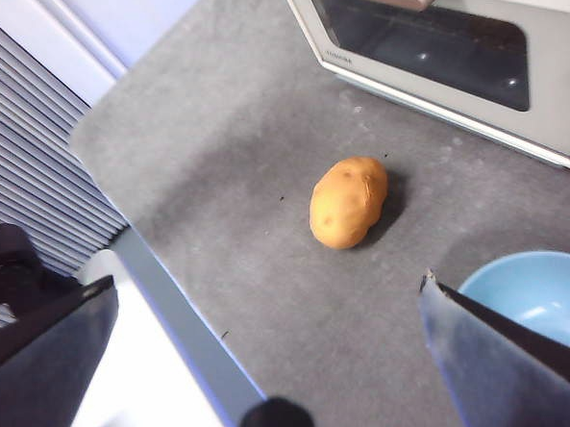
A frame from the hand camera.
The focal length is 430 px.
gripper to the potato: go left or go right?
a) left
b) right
b) right

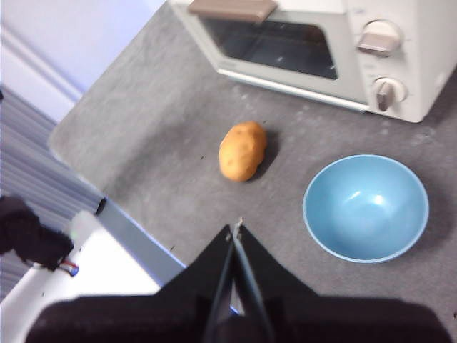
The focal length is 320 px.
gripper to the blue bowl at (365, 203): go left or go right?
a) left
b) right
b) right

